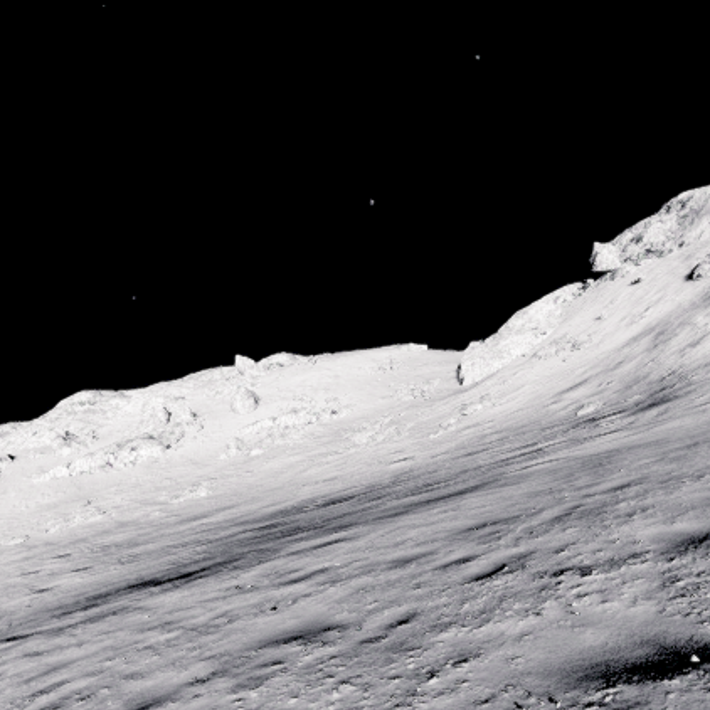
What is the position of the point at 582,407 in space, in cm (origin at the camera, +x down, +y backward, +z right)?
(291, -2778, 1206)

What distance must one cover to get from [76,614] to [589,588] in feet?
41.9

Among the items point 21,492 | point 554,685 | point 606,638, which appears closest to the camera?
point 554,685

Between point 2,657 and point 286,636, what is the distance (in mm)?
8130

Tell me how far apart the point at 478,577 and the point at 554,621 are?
6.28 feet

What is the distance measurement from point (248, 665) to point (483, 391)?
3882 centimetres

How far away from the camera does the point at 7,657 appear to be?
10.4m

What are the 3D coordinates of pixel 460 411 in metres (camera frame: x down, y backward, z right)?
(4.38, -39.69, 7.92)

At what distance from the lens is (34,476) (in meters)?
49.6

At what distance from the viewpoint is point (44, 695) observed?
6928 mm

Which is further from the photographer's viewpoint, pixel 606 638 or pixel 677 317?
pixel 677 317

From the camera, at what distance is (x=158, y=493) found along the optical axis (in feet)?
133

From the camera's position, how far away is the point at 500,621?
4530mm

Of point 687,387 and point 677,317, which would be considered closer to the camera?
point 687,387

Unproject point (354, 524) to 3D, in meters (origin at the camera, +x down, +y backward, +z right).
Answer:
(4.62, -14.23, 0.00)

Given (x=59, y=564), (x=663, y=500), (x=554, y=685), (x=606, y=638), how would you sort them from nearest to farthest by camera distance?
(x=554, y=685) → (x=606, y=638) → (x=663, y=500) → (x=59, y=564)

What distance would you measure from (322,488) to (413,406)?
18833 mm

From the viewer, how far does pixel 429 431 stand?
37.4m

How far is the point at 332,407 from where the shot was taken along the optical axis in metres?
50.5

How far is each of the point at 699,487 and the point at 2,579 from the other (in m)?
30.6

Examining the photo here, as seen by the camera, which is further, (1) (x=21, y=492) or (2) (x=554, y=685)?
(1) (x=21, y=492)

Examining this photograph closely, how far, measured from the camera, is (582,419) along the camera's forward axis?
25.2 m

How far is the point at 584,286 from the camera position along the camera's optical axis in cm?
5360
